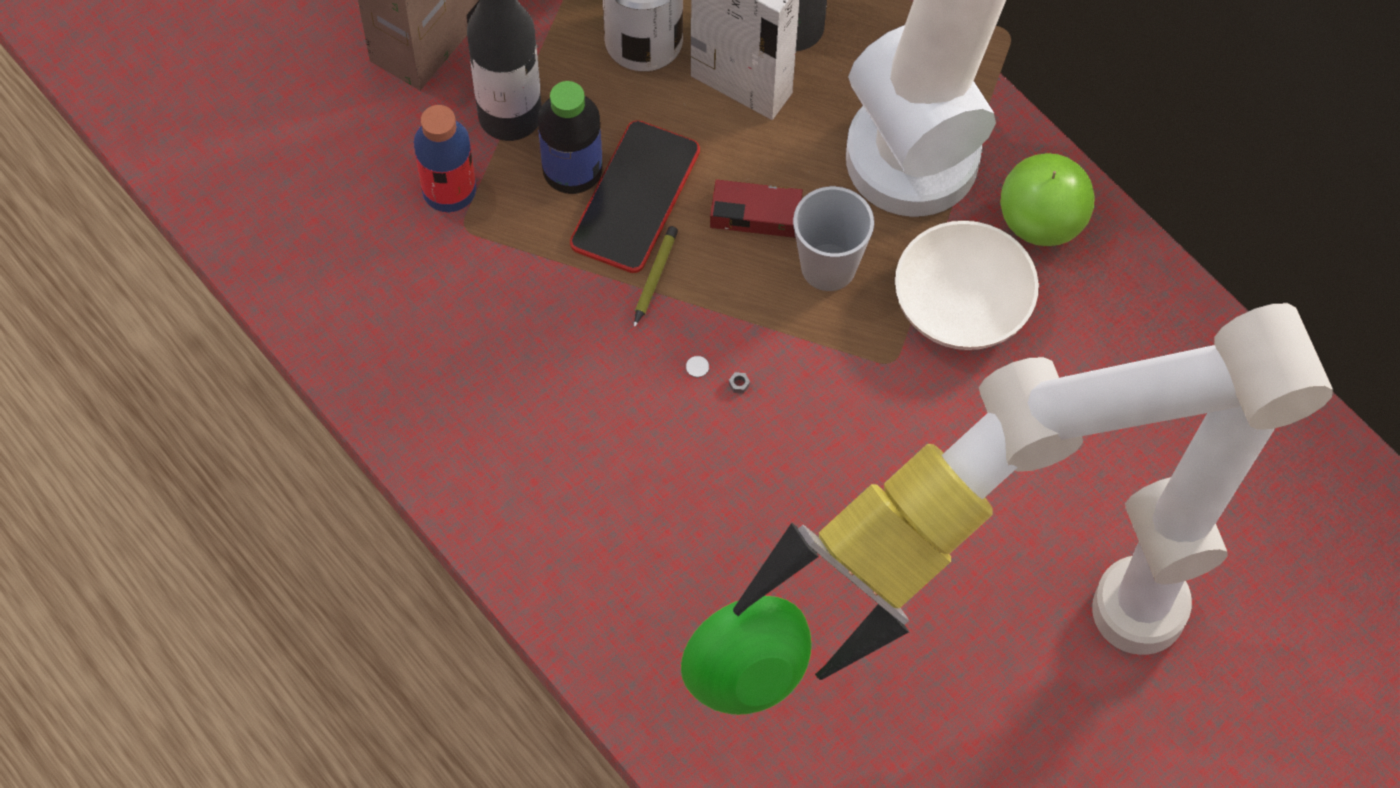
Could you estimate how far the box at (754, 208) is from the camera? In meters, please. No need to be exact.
approximately 2.3 m
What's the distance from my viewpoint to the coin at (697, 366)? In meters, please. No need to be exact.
approximately 2.2 m
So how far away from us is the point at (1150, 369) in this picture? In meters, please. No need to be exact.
approximately 1.8 m
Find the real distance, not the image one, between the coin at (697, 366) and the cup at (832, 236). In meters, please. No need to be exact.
approximately 0.2 m
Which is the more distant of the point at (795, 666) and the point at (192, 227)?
the point at (192, 227)
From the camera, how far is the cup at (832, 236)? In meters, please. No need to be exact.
approximately 2.3 m
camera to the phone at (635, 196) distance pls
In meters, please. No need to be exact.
approximately 2.3 m
